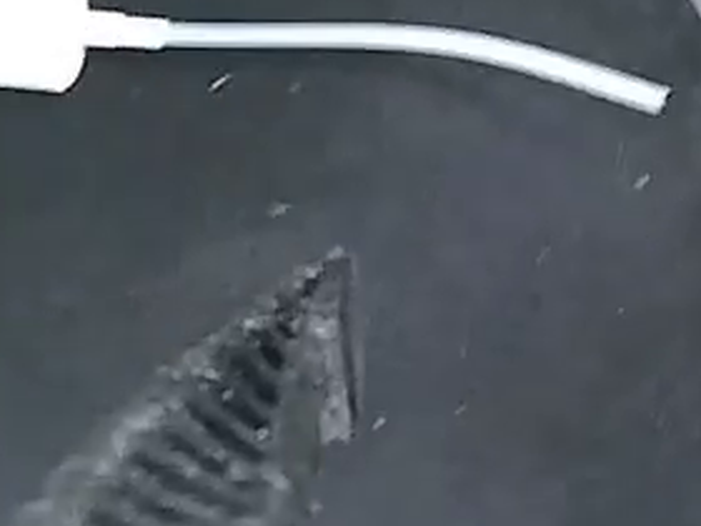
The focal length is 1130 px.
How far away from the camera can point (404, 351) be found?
0.243 metres

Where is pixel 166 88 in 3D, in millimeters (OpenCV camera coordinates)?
(-35, -33, 220)

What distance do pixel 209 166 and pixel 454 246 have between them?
0.052 m

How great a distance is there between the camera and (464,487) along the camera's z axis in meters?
0.257

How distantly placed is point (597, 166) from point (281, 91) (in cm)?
6.5

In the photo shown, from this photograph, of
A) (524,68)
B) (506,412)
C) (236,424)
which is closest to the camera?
(236,424)

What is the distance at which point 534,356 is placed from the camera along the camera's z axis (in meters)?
0.244

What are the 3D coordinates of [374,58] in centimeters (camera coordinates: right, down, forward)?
(0.4, -3.9, 21.7)

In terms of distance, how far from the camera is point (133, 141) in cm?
22.4

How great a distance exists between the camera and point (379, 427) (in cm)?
25.0

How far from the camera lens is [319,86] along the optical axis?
0.220 metres

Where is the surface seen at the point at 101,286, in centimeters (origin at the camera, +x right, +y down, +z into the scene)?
(-4.9, 0.4, 23.6)

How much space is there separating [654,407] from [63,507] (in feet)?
0.583

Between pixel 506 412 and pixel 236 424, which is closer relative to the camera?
pixel 236 424

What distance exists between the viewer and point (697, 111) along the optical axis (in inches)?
8.76

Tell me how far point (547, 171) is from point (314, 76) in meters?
0.051

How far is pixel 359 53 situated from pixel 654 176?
6.6 cm

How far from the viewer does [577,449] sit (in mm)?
254

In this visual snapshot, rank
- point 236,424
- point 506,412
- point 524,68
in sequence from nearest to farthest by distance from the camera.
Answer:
point 236,424 → point 524,68 → point 506,412

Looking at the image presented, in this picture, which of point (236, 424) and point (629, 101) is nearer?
point (236, 424)

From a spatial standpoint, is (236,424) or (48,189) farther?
(48,189)

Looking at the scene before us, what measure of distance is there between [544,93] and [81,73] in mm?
88

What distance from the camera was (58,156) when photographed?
225mm
